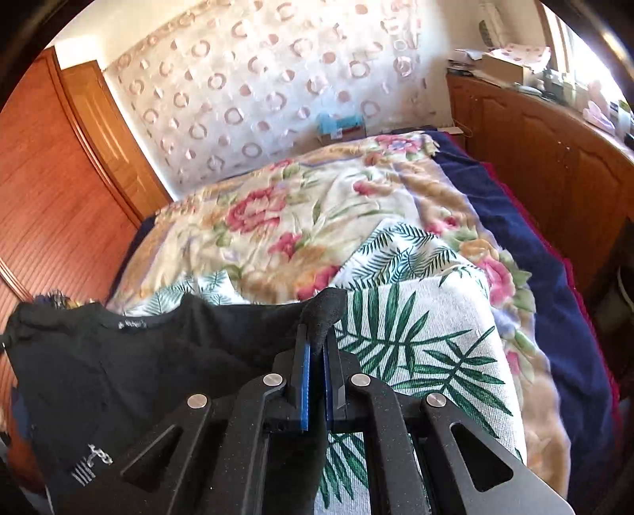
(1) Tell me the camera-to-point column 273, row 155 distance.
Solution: approximately 1.63 metres
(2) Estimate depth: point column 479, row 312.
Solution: approximately 0.10 metres
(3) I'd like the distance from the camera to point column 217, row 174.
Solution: approximately 1.72 metres
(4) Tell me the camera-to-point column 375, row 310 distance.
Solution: approximately 0.13 metres
